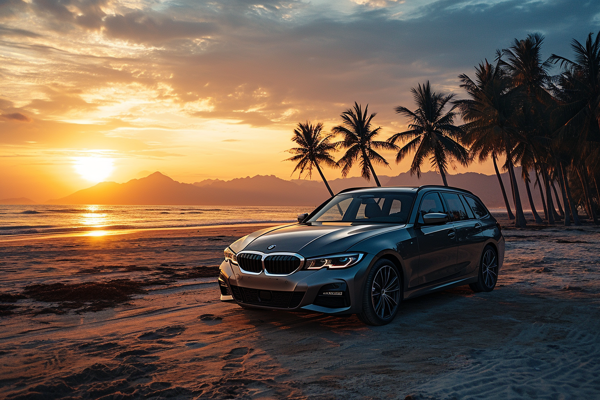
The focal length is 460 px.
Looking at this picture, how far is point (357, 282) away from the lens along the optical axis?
192 inches

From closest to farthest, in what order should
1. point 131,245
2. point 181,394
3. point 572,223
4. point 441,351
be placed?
point 181,394 → point 441,351 → point 131,245 → point 572,223

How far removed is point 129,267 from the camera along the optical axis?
10.6m

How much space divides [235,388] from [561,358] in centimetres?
286

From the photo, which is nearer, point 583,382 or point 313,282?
point 583,382

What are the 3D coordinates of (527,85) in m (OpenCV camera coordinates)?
(16.41, -8.29, 33.28)

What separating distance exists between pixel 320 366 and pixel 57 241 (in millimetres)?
17614

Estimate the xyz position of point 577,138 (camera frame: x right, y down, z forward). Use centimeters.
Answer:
(1763, -390, 2931)

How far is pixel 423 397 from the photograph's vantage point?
325cm

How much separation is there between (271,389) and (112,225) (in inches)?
1469

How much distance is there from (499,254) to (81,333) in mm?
6391

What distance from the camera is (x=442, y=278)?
6.25m

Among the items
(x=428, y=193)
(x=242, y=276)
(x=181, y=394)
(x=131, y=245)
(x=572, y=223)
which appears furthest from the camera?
(x=572, y=223)

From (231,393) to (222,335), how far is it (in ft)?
5.16

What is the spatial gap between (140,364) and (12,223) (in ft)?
133

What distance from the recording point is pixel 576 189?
4703 cm

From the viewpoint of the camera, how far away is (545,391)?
3.34 m

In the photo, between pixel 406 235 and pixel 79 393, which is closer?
pixel 79 393

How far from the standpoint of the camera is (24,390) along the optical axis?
3416 mm

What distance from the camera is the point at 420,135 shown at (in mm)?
34562

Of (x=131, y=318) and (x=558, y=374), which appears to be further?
(x=131, y=318)

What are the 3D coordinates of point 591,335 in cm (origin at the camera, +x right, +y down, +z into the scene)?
(302, 141, 479)

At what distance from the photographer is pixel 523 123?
30.0m
